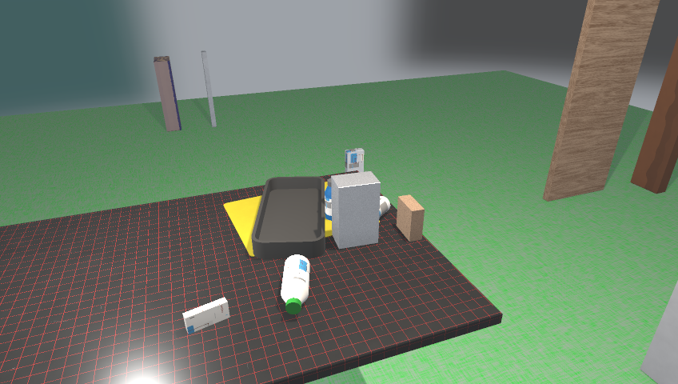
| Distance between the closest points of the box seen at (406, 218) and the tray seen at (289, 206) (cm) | 18.9 |
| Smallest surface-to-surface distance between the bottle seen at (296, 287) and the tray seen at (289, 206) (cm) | 6.2 |
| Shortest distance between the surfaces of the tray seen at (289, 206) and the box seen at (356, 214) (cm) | 1.8 |
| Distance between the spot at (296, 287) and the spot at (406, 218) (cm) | 36.1 |
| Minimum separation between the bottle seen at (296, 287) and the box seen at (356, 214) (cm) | 11.6 |
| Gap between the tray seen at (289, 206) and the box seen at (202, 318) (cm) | 18.3 |
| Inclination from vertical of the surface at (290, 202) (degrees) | 90 |
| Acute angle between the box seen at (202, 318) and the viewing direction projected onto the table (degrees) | 57 |
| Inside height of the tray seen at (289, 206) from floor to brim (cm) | 3.7 |
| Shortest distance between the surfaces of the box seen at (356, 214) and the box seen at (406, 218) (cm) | 7.5 |
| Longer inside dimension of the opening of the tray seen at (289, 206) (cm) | 34.4 |
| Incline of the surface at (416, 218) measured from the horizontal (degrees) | 90 |
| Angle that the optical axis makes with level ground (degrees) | 27 |
